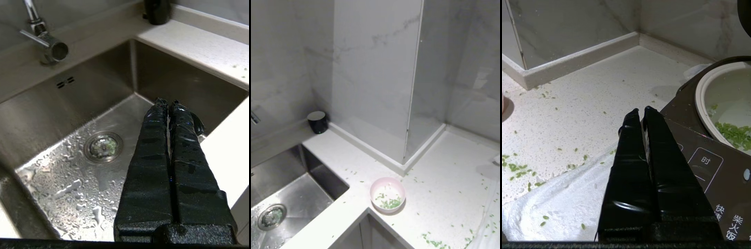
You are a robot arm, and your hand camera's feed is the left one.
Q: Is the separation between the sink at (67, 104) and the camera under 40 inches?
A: yes
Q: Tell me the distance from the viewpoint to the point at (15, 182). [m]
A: I'd say 0.607 metres.
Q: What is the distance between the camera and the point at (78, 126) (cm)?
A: Roughly 73.3 centimetres from the viewpoint.
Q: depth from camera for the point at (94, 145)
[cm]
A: Looks like 69.3 centimetres.
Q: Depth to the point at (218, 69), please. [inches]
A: Looks like 21.1 inches.
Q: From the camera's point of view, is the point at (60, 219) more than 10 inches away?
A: yes
